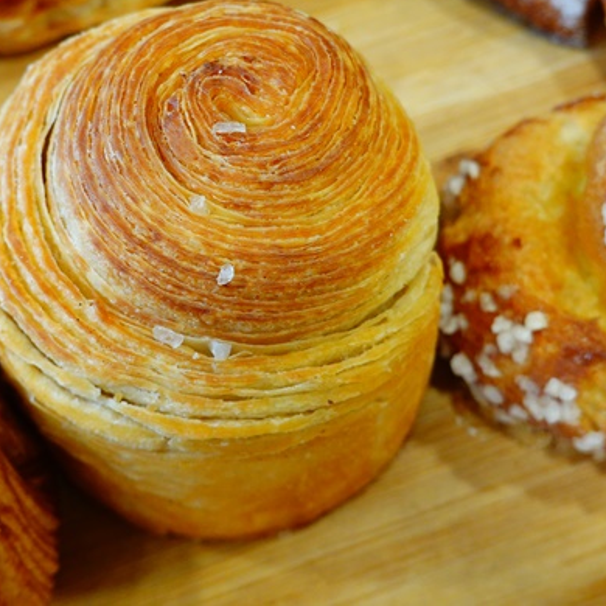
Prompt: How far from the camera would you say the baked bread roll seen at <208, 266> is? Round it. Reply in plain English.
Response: The baked bread roll seen at <208, 266> appears at a camera distance of 25 cm.

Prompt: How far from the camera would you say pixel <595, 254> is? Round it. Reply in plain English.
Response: Pixel <595, 254> appears at a camera distance of 29 cm.

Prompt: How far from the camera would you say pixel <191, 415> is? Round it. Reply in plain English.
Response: Pixel <191, 415> appears at a camera distance of 26 cm.

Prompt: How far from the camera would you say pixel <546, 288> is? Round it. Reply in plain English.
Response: Pixel <546, 288> appears at a camera distance of 30 cm.

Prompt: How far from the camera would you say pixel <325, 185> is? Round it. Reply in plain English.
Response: Pixel <325, 185> appears at a camera distance of 25 cm.

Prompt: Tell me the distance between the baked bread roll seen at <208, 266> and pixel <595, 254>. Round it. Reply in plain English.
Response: Measured in 3D, the distance from the baked bread roll seen at <208, 266> to pixel <595, 254> is 8 cm.

